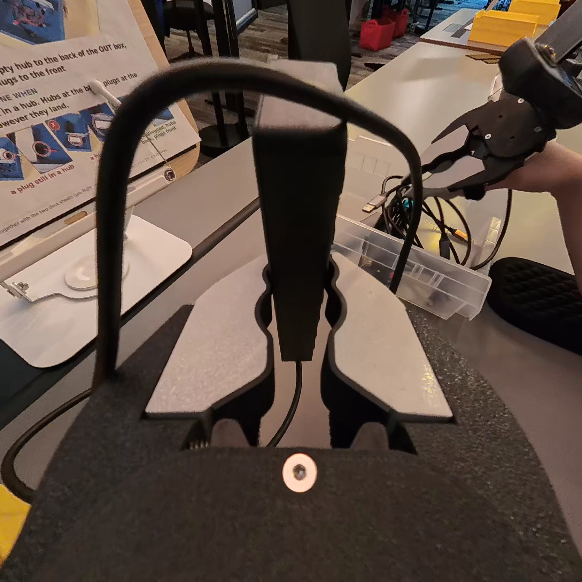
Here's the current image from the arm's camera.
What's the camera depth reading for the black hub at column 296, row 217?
From the viewpoint of this photo, the black hub at column 296, row 217 is 3.2 inches away.
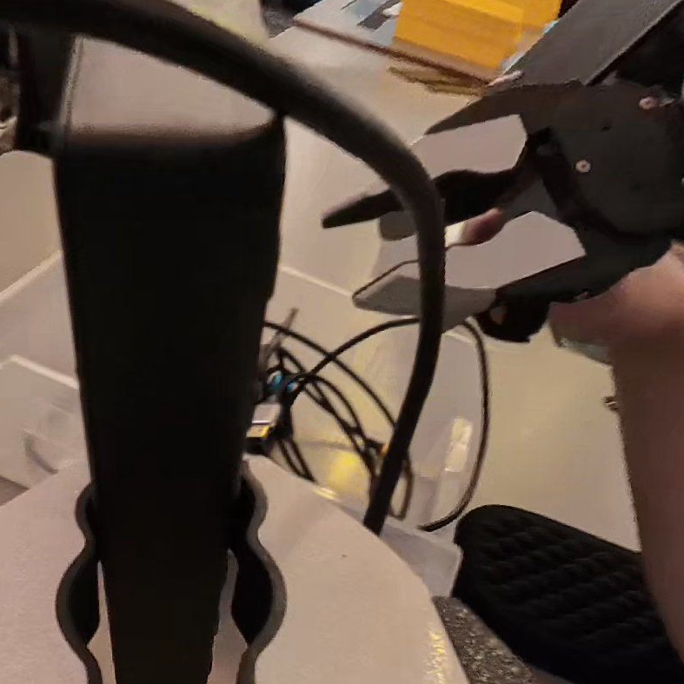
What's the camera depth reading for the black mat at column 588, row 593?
From the viewpoint of this photo, the black mat at column 588, row 593 is 18.5 inches away.
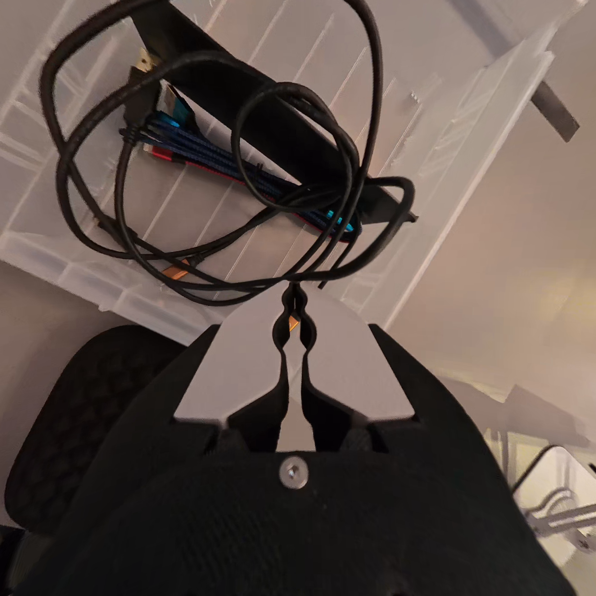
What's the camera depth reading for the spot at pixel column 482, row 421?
From the viewpoint of this photo, the spot at pixel column 482, row 421 is 12.4 inches away.
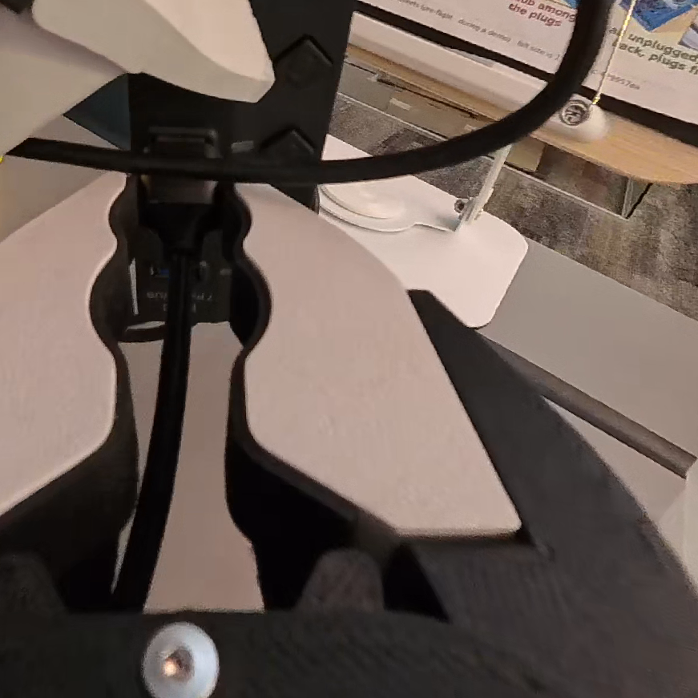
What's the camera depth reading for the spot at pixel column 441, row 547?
From the viewpoint of this photo, the spot at pixel column 441, row 547 is 2.8 inches away.
